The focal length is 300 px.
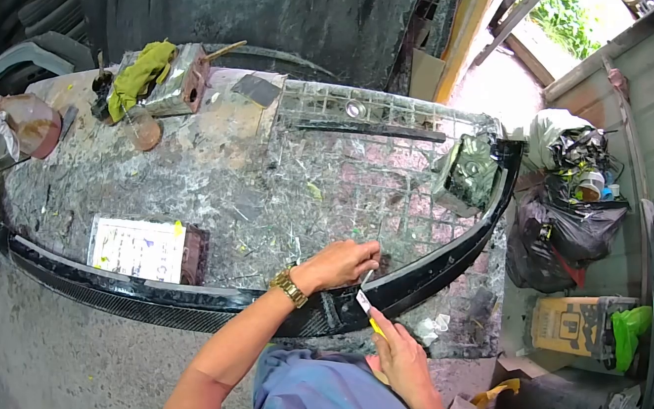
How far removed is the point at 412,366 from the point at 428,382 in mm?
38

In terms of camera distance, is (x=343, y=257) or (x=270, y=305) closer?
(x=270, y=305)

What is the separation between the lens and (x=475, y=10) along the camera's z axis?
44.03 inches

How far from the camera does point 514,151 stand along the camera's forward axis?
0.584 metres

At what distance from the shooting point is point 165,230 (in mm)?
505

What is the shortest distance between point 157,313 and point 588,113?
2465mm

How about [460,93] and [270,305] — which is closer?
[270,305]

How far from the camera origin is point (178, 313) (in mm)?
476

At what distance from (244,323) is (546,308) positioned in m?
1.660

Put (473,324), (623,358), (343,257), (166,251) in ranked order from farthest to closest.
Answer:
(623,358)
(473,324)
(166,251)
(343,257)

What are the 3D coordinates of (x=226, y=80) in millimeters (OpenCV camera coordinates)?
(-271, -330, 724)

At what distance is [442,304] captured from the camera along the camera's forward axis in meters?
0.589

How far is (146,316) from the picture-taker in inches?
19.06

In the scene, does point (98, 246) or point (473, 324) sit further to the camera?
point (473, 324)

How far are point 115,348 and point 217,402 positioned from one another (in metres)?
1.406

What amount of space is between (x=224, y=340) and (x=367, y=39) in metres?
1.371

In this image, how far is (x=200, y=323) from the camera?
0.491m

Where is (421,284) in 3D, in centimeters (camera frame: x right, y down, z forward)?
(17.0, 14.3, 51.4)

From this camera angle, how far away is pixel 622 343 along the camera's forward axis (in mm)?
703

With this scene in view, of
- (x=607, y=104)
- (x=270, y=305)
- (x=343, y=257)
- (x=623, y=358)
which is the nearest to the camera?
(x=270, y=305)

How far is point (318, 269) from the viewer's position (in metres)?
0.437

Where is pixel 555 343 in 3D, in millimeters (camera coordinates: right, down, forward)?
(1211, 714, 1144)

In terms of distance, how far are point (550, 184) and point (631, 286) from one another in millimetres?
768
